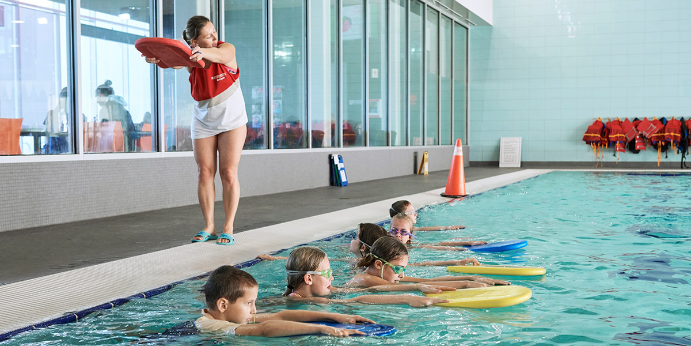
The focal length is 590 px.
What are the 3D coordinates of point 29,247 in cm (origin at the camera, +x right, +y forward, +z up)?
(-224, 417, -53)

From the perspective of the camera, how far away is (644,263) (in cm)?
389

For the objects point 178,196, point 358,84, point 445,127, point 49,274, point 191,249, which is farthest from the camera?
point 445,127

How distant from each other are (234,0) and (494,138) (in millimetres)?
11699

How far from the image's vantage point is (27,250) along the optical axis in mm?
4055

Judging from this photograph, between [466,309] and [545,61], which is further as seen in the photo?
[545,61]

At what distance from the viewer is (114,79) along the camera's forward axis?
654 cm

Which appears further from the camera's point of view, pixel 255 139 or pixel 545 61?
pixel 545 61

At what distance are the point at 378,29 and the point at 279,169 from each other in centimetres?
518

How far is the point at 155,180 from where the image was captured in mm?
6789

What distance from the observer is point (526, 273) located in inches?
138

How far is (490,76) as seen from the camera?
18047 mm

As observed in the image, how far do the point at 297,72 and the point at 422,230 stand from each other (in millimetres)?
5389

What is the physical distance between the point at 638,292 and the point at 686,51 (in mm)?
15633

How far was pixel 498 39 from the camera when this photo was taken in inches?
703

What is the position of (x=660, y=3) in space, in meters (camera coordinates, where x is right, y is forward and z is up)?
(8.67, 16.22, 4.67)

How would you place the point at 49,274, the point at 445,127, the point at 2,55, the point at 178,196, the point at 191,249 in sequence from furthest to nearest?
the point at 445,127, the point at 178,196, the point at 2,55, the point at 191,249, the point at 49,274

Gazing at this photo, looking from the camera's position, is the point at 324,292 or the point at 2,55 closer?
the point at 324,292

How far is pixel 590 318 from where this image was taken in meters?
2.69

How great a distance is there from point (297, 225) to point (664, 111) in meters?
14.7

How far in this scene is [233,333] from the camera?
7.79 feet

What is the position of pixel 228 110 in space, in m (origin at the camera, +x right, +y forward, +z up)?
(-0.85, 4.29, 0.46)

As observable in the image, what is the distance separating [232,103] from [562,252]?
104 inches
